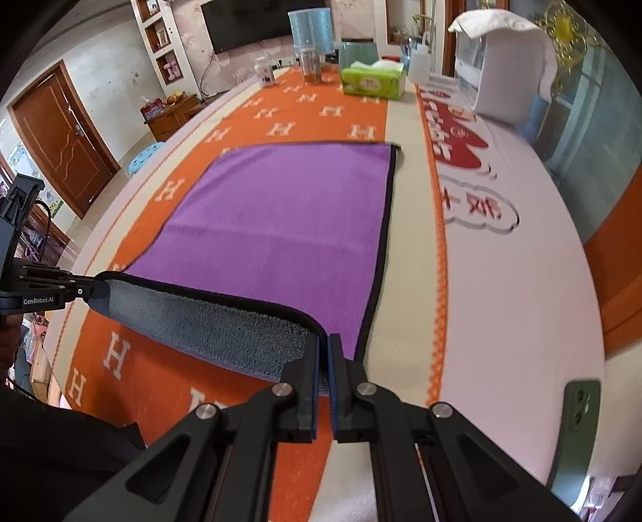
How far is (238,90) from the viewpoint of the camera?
1.988 feet

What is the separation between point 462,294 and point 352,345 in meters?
0.11

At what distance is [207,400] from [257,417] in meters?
0.15

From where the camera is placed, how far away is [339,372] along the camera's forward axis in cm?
8.9

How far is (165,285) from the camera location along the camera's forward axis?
0.16m

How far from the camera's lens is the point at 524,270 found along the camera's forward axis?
201mm

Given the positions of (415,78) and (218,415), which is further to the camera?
(415,78)

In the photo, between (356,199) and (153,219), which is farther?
(153,219)

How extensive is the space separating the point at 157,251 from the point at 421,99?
609mm

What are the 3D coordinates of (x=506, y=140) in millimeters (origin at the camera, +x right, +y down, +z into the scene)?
(379, -278, 336)

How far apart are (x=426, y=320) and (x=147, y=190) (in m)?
0.49

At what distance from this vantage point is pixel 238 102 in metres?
0.53

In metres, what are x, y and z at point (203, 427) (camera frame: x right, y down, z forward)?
(-0.035, 0.044, 0.056)

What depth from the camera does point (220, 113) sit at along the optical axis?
494 mm

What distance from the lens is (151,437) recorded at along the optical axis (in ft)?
0.51

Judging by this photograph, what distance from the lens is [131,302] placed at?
176 millimetres

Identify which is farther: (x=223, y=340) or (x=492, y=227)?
(x=492, y=227)

